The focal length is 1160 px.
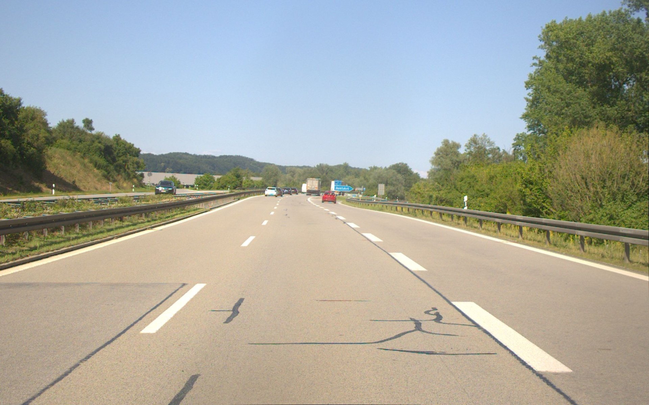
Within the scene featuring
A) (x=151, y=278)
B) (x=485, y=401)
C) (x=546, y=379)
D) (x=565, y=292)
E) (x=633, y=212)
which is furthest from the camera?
(x=633, y=212)

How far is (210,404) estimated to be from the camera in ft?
26.9

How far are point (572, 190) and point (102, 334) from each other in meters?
55.0

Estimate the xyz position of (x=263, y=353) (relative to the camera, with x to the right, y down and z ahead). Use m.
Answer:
(-0.54, 1.42, 10.65)

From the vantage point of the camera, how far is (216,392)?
868 centimetres

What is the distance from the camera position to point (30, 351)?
422 inches

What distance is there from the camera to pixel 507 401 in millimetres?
8426

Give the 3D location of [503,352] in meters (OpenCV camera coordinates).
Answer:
(1.66, 1.41, 10.67)

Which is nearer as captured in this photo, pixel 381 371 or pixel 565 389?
pixel 565 389

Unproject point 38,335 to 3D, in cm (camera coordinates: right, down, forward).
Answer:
(-289, 139, 1181)

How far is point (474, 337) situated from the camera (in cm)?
1193

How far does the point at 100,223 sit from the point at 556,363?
84.4ft

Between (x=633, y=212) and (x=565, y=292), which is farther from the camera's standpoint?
(x=633, y=212)

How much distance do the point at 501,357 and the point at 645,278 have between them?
10268 mm

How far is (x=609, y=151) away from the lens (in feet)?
210

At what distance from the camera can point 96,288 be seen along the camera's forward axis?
17131 mm

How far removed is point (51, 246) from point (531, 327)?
48.4ft

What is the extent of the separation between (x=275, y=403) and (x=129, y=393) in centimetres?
116

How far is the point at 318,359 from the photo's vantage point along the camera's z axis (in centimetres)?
1031

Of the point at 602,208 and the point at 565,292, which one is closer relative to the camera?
the point at 565,292

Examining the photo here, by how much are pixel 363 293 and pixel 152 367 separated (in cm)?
722

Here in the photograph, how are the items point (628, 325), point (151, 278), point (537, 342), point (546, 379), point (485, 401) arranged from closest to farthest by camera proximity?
point (485, 401) → point (546, 379) → point (537, 342) → point (628, 325) → point (151, 278)

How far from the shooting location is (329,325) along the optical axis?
42.1 feet
